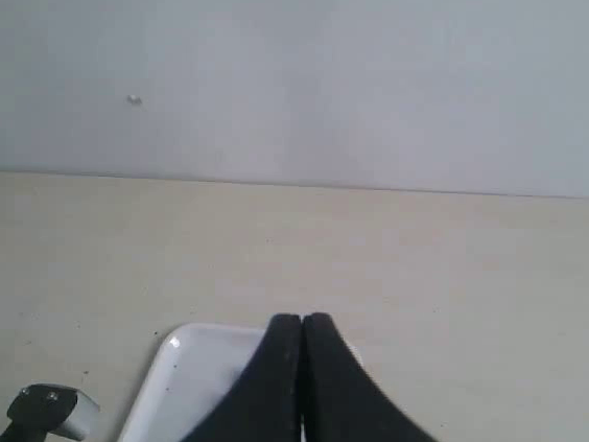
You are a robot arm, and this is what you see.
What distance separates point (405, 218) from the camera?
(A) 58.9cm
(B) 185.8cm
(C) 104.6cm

(A) 58.9cm

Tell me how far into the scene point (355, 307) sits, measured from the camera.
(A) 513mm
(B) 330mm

(A) 513mm

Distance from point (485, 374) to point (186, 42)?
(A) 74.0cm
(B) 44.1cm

(B) 44.1cm

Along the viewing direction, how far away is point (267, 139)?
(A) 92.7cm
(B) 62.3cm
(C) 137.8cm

(B) 62.3cm

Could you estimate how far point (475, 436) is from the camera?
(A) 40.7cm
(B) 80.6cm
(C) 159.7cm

(A) 40.7cm

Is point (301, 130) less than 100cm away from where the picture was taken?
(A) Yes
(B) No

(A) Yes

